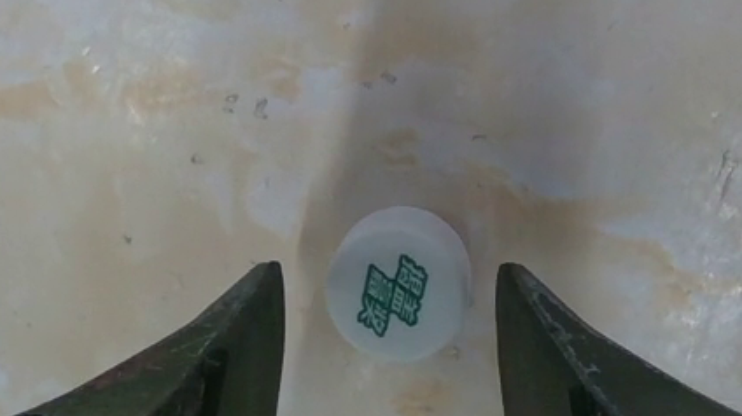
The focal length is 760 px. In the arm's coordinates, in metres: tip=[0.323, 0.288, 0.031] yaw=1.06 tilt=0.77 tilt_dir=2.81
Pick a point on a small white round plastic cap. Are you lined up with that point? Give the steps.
Small white round plastic cap: at (399, 285)
Going straight down, the gripper lands at: (393, 274)
Gap right in the picture: about 0.002 m
Gap up in the picture: about -0.002 m
Picture right, in the arm's axes = (cos(yaw), sin(yaw)) = (cos(1.06), sin(1.06)) = (0.489, 0.872)
Picture up, in the arm's axes = (-sin(yaw), cos(yaw)) = (-0.872, 0.489)
Move = gap right * picture right + gap up * picture up = 0.002 * (0.489, 0.872) + (-0.002) * (-0.872, 0.489) = (0.003, 0.001) m
Target = tip + move = (0.323, 0.288) + (0.003, 0.001) = (0.326, 0.289) m
Distance to move = sqrt(0.003^2 + 0.001^2) = 0.003 m
Lined up (within 0.02 m)? 0.003 < 0.02, so yes
